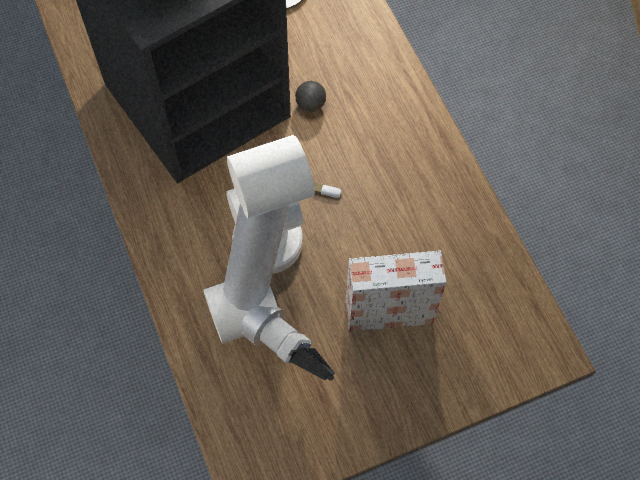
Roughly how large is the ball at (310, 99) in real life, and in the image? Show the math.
Real span ≈ 6.3 cm
Edge pixels: (310, 81), (310, 111)
Apparent span = 111 - 81 = 30 px
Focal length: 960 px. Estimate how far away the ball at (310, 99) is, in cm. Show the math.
Depth = focal length × real span / apparent span = 960 × 6.3 / 30 = 201.6 cm
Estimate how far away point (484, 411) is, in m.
1.793
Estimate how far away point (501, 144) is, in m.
2.990
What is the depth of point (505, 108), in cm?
304.6
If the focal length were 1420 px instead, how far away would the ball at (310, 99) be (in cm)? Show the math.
Depth = focal length × real span / apparent span = 1420 × 6.3 / 30 = 298.2 cm
